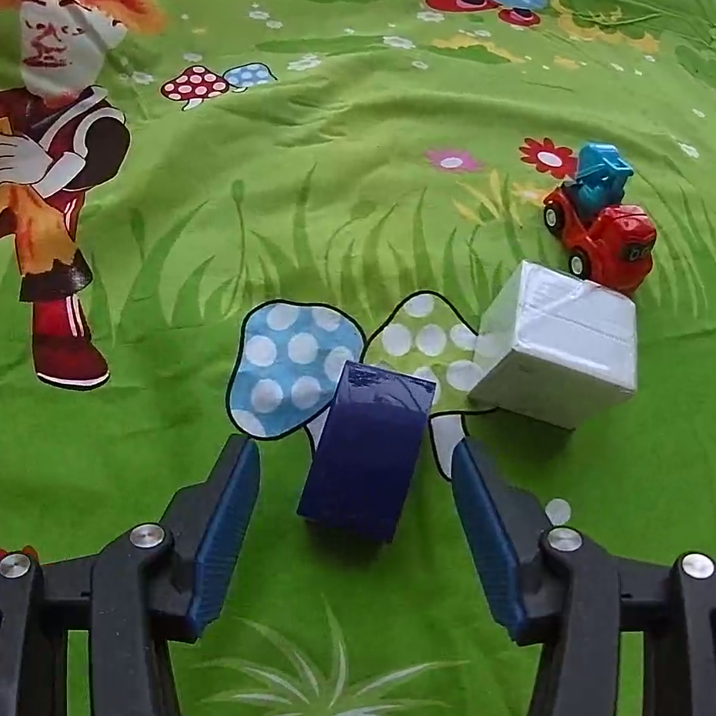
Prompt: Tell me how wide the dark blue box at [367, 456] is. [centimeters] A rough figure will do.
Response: 3 cm.

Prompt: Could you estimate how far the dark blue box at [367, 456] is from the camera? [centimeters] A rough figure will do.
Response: 13 cm.

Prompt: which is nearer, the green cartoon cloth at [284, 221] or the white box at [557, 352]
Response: The white box.

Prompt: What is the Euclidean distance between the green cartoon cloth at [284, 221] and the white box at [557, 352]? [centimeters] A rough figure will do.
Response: 12 cm.

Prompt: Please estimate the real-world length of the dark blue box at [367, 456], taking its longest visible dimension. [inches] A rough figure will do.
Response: 2 in.

